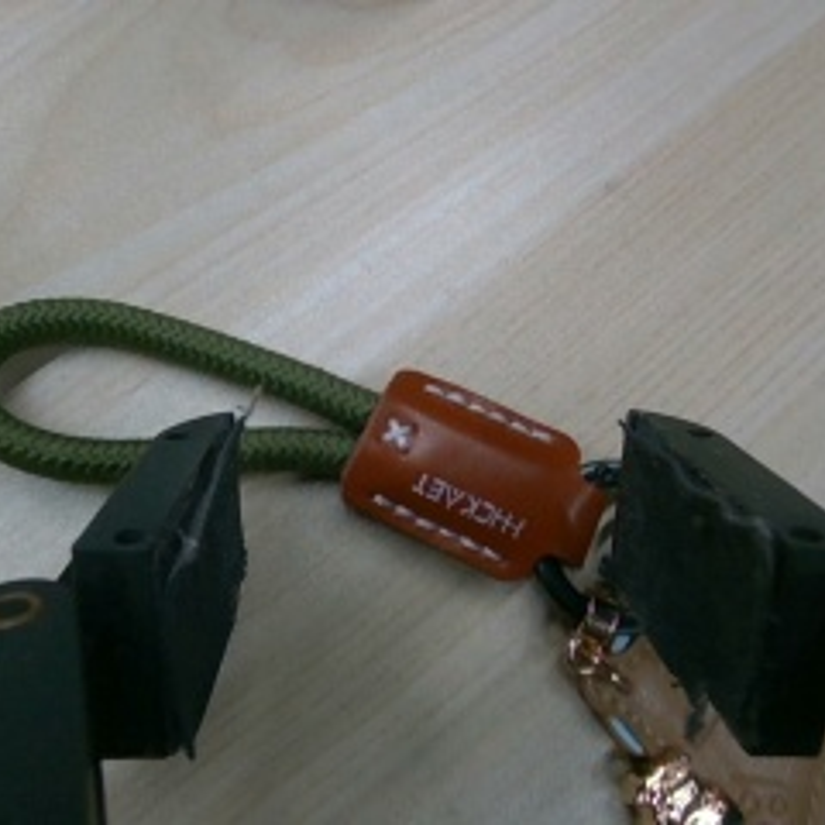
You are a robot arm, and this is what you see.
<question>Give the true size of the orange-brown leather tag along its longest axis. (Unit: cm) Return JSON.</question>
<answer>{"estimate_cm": 3.7}</answer>
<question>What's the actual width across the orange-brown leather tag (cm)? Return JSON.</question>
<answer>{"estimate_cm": 2.3}</answer>
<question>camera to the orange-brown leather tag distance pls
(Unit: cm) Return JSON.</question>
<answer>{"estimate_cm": 11.0}</answer>
